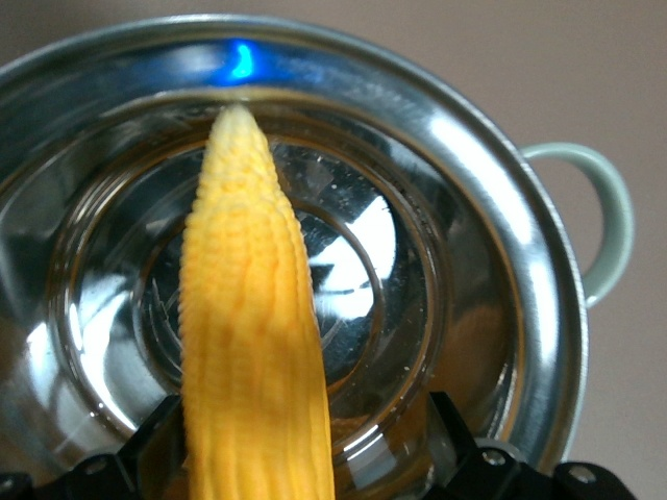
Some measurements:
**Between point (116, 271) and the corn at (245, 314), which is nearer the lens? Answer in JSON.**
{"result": "corn at (245, 314)"}

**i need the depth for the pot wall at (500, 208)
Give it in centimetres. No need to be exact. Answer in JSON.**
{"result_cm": 14}

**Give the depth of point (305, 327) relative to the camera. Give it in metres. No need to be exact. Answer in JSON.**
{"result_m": 0.14}

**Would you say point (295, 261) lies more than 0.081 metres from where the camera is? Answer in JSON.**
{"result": true}

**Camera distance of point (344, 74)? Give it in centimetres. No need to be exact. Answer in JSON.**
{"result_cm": 12}

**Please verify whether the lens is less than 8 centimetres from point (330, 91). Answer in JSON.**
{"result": false}

